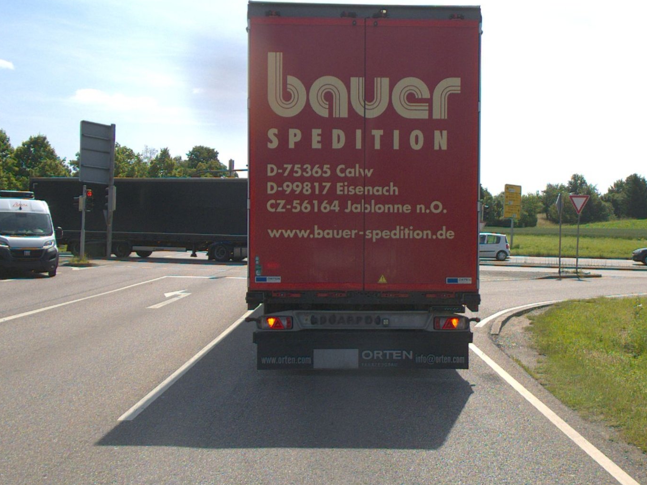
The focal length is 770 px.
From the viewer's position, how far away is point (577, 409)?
6969 millimetres

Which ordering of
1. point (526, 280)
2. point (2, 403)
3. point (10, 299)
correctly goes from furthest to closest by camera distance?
point (526, 280) > point (10, 299) > point (2, 403)

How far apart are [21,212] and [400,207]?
67.0ft

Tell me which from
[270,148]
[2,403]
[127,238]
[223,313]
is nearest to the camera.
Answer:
[2,403]

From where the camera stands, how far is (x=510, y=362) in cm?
959

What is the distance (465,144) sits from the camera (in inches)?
327

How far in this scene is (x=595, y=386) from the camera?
7.82 metres

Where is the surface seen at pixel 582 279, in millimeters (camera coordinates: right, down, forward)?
(9818, 1327, 28638)

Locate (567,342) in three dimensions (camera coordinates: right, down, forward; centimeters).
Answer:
(350, 137, 1087)

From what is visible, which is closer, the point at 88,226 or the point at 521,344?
the point at 521,344

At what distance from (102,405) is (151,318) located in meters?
7.05

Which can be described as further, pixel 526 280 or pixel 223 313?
pixel 526 280

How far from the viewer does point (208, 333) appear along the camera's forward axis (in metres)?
12.1

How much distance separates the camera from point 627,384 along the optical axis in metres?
7.95

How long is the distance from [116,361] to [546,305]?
37.7 feet

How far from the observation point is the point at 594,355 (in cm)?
981

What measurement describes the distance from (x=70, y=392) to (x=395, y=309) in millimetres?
4549

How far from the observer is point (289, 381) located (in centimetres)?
831

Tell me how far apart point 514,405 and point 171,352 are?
15.9 ft

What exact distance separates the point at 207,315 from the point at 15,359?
5337mm

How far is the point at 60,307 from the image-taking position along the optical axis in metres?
15.8

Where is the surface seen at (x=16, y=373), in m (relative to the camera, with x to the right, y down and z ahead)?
(-3.30, 1.35, 8.49)

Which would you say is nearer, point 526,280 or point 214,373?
point 214,373
